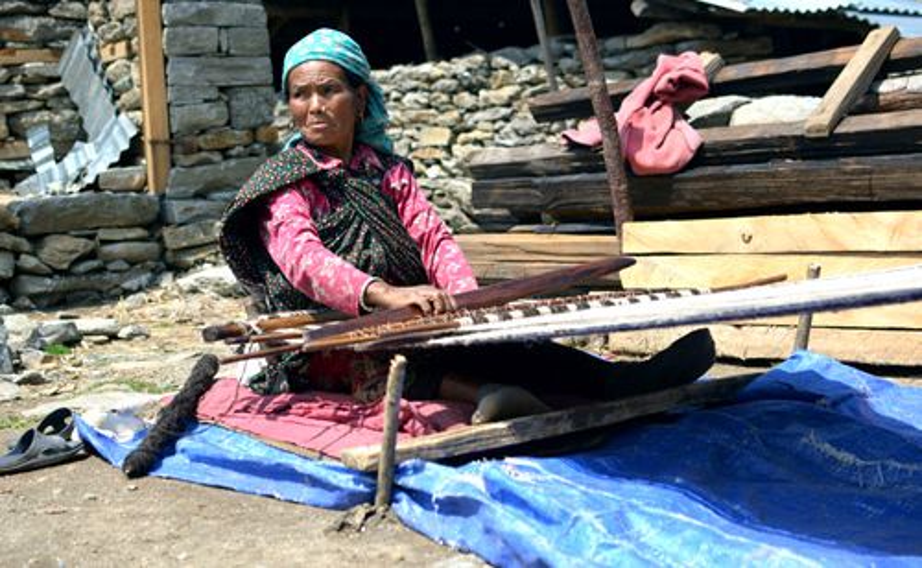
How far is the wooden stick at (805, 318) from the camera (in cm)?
475.4
